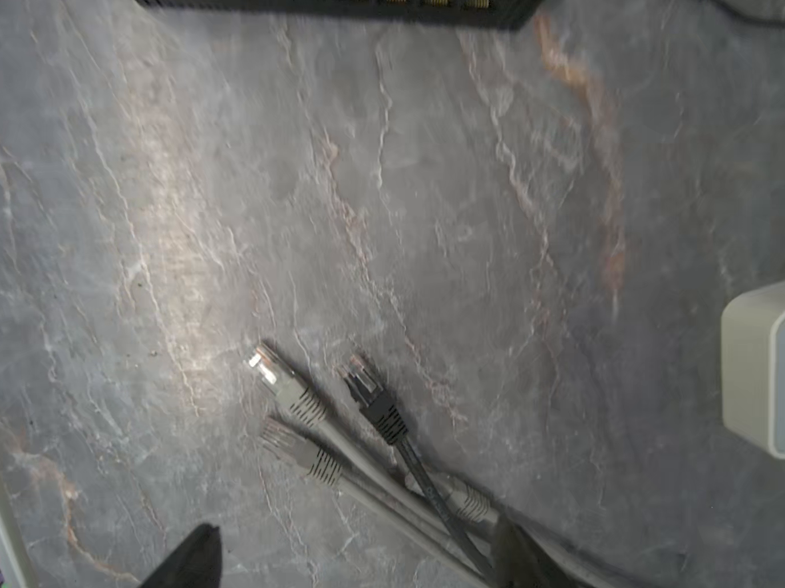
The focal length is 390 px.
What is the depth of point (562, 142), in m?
0.16
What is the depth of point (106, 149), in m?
0.15
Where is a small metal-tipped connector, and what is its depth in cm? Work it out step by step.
Pixel: (283, 442)
Endpoints: (262, 430), (340, 477)
Size in the image = √((340 − 262)² + (477 − 430)²) = 91 px
Real size ≈ 4.2 cm
Depth = focal length × real size ÷ size in the image = 390 × 4.2 ÷ 91 = 18.0 cm
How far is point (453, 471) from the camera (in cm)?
19.6
